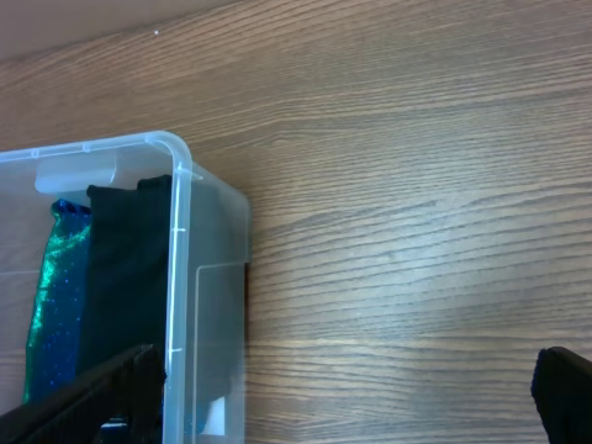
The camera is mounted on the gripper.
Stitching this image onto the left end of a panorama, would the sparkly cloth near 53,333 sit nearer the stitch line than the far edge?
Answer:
no
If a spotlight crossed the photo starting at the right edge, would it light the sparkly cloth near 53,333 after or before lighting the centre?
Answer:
after
